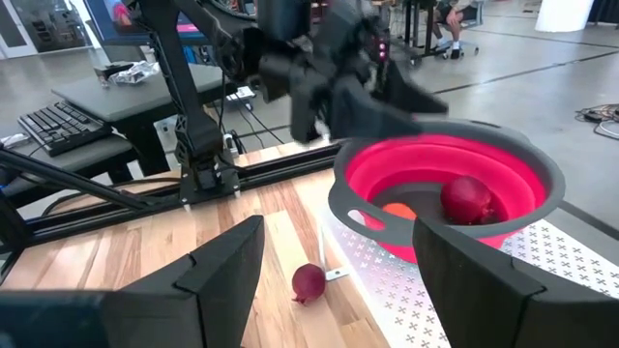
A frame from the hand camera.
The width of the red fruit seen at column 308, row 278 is 4.5 cm.
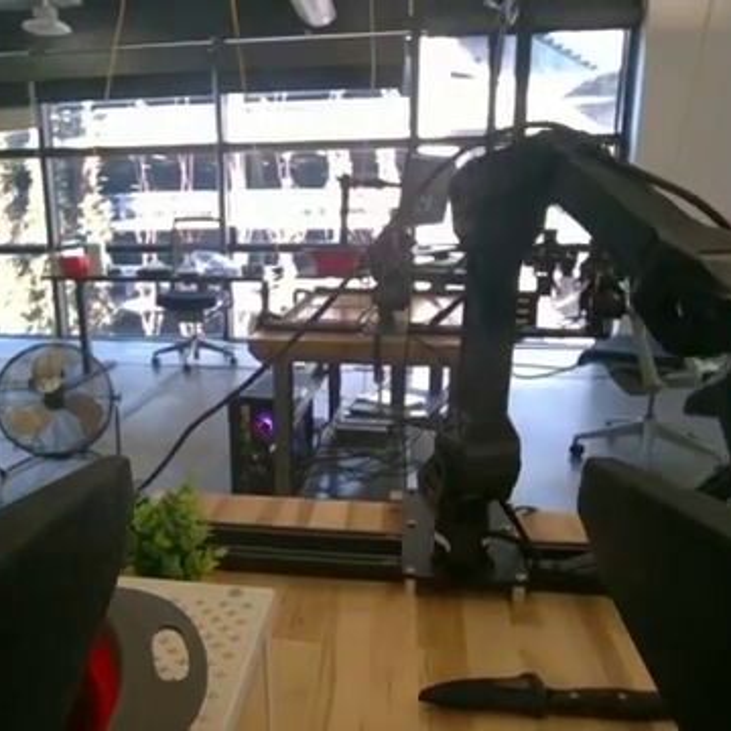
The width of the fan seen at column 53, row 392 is 56.5 cm.
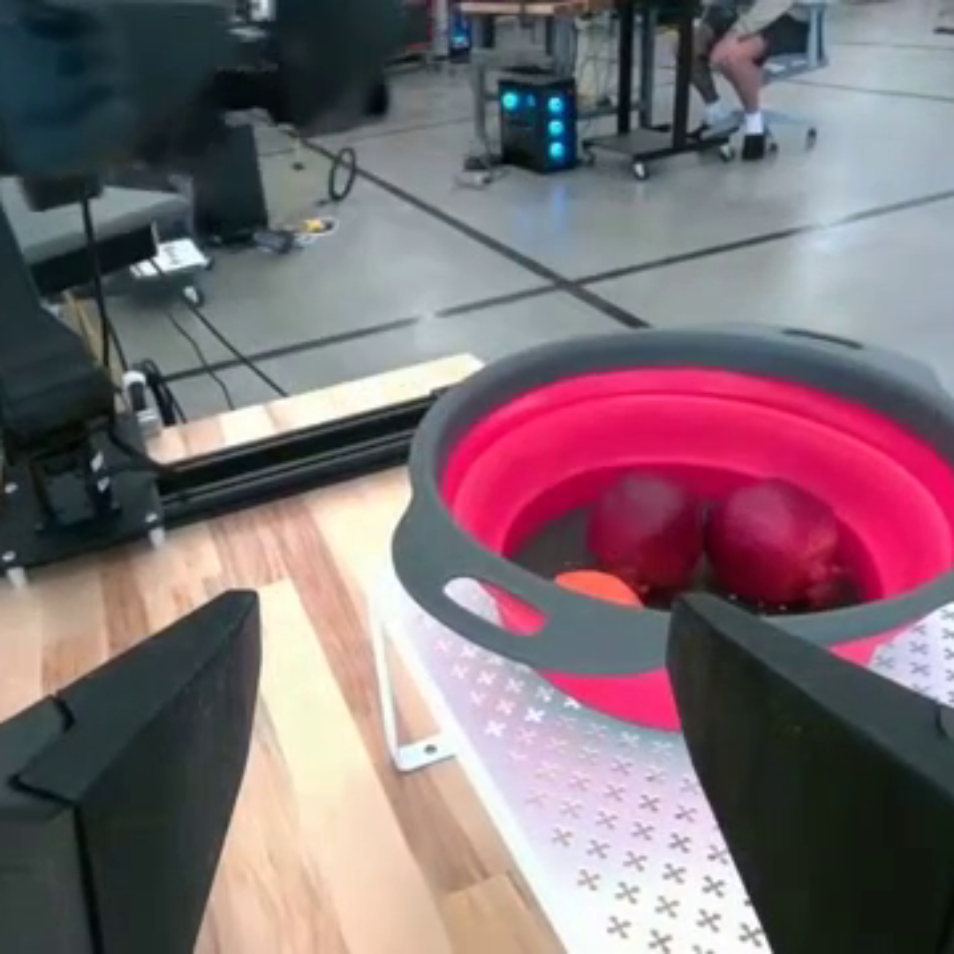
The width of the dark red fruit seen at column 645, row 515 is 4.5 cm.
